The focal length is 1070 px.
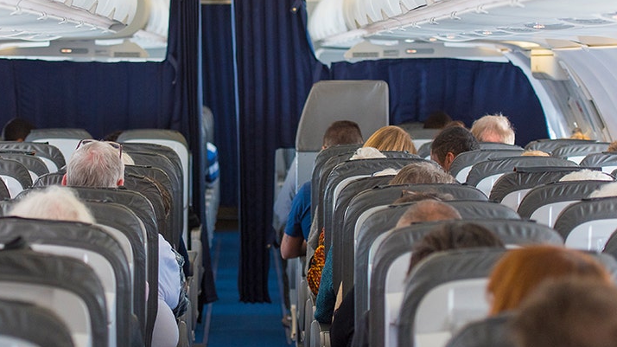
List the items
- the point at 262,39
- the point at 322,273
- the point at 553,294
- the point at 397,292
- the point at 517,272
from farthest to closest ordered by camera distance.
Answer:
the point at 262,39, the point at 322,273, the point at 397,292, the point at 517,272, the point at 553,294

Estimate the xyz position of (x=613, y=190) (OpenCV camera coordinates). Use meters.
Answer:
(1.39, 0.08, 4.99)

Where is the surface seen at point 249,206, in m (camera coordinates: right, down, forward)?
(-0.60, 0.33, 10.71)

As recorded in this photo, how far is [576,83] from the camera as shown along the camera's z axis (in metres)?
12.8

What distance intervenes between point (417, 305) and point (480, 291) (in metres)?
0.23

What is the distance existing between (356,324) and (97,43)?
9.92 meters

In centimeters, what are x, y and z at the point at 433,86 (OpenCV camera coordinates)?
(164, -114, 1424)

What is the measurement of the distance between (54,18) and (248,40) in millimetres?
2663

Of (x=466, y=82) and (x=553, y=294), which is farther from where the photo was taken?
(x=466, y=82)

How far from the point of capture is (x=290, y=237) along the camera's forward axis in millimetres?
8226

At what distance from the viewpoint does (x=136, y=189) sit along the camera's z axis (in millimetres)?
6215

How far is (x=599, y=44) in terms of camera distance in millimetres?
10137

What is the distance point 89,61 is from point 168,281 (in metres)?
8.29

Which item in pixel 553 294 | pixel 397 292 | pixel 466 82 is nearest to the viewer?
pixel 553 294

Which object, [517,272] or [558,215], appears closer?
[517,272]

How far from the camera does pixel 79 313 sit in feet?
10.1

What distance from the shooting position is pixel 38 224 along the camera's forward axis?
12.3ft

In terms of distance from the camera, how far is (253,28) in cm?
1057

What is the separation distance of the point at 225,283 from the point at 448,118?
136 inches

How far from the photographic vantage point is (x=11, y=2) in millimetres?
6472

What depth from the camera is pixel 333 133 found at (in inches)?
365

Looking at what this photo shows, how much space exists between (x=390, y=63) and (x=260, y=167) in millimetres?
3848

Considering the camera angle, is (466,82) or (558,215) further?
(466,82)
